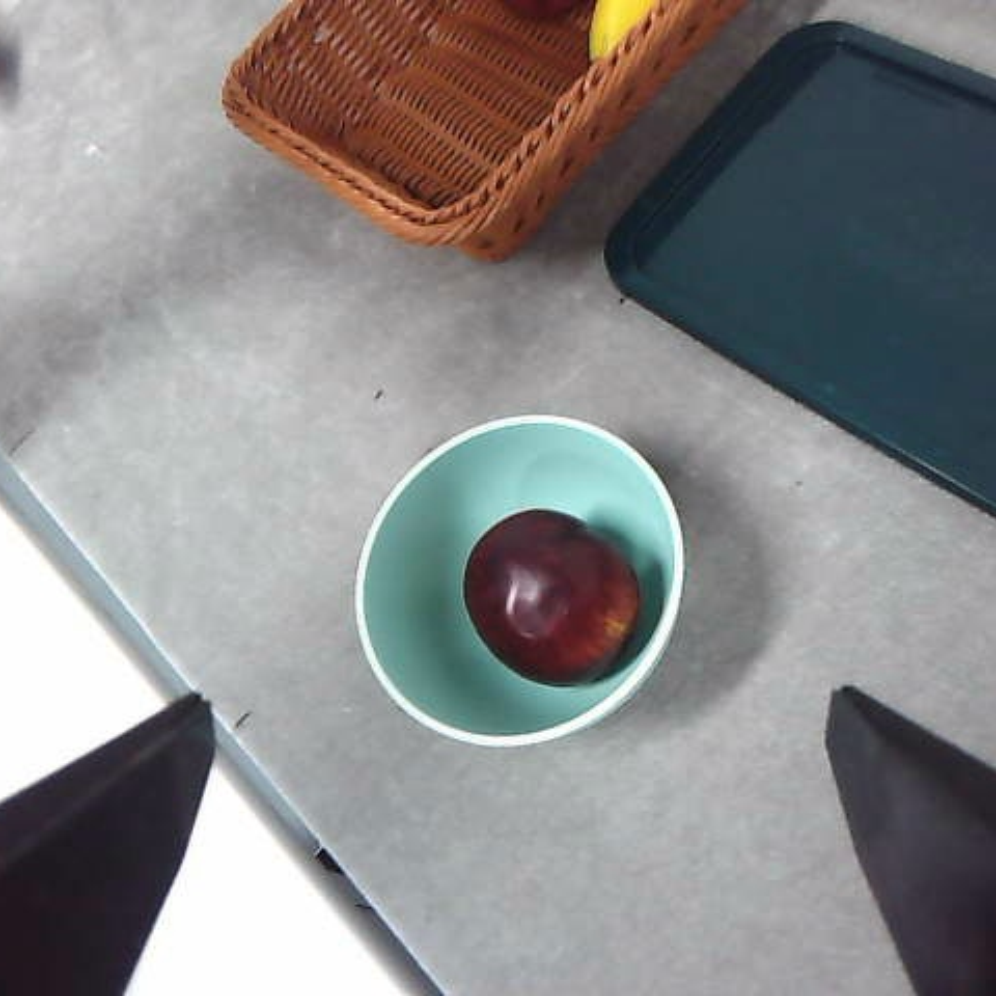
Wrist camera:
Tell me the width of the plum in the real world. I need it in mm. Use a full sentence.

The plum measures 64 millimetres across.

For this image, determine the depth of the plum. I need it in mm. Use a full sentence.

The z-distance from the camera to the plum is 318 millimetres.

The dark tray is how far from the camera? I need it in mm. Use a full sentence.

The estimated depth of the dark tray from the camera is 378 millimetres.

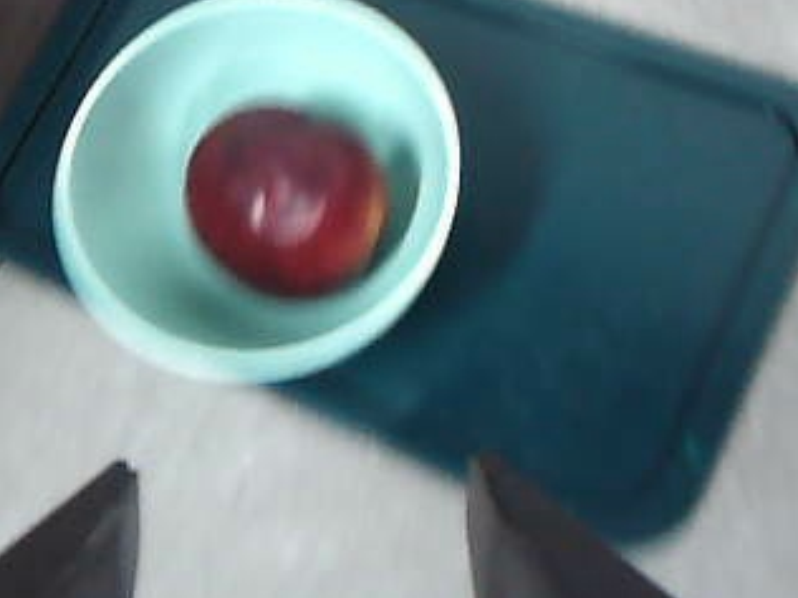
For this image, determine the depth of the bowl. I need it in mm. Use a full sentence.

The z-distance from the camera to the bowl is 363 millimetres.

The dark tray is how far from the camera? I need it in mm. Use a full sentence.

The estimated depth of the dark tray from the camera is 356 millimetres.

